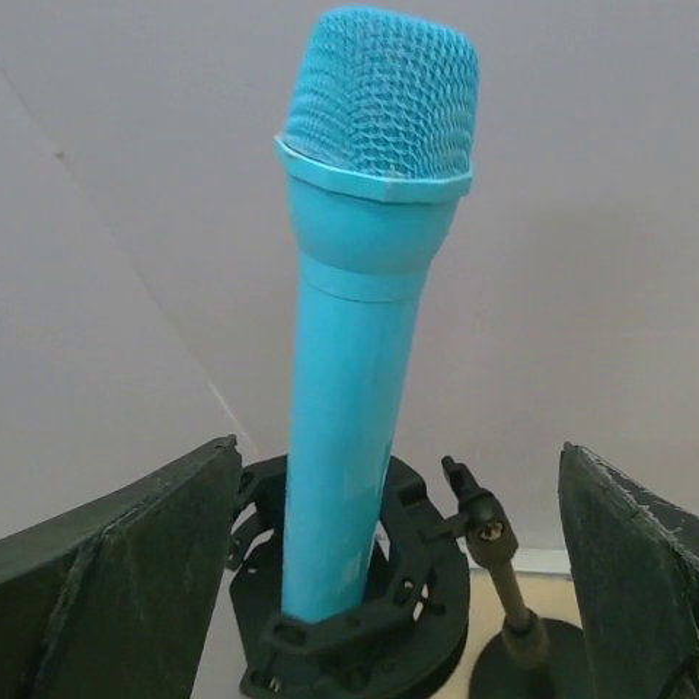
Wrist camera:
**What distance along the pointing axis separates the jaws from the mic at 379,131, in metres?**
0.048 m ahead.

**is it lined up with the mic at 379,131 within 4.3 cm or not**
Nope.

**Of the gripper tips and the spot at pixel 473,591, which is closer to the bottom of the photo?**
The spot at pixel 473,591 is closer to the bottom edge than the gripper tips.

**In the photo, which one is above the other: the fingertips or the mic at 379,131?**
The mic at 379,131 appears above the fingertips in the photo.

